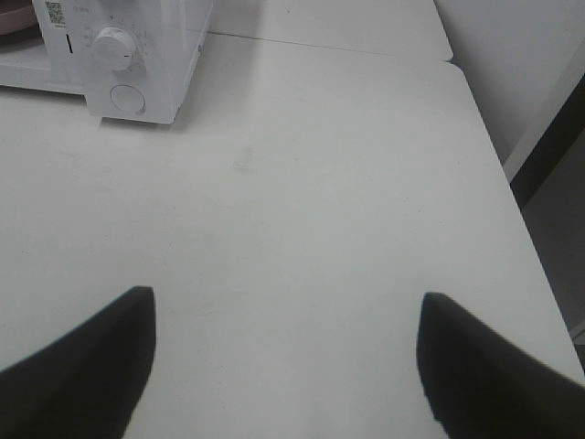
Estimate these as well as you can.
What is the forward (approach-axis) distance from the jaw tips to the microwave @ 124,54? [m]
~0.354 m

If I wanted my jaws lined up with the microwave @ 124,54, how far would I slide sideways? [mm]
150 mm to the left

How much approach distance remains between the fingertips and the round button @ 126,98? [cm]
~39.4 cm

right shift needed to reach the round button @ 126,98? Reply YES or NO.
NO

